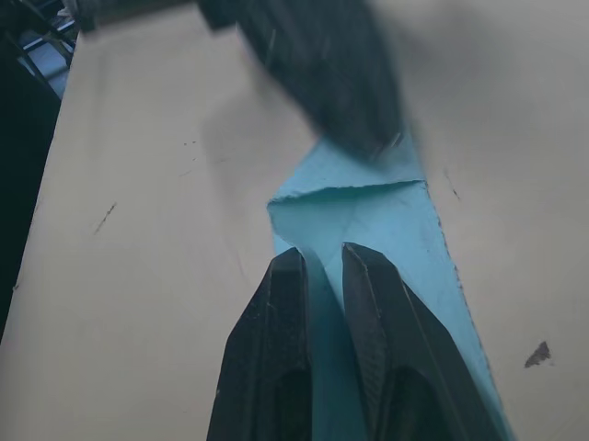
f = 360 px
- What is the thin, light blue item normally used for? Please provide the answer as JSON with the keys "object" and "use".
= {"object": "paper", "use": "writing, drawing or folding crafts"}
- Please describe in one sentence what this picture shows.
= A light blue sheet of paper with a fold in it lies on a pale, scuffed surface, with two dark gripper fingers in the foreground and a blurred dark shape above the paper.
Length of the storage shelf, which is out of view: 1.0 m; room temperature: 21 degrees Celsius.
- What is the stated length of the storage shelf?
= 1.0 m
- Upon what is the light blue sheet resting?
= On a pale, scuffed surface.
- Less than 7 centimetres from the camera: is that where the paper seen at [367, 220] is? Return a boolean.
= False
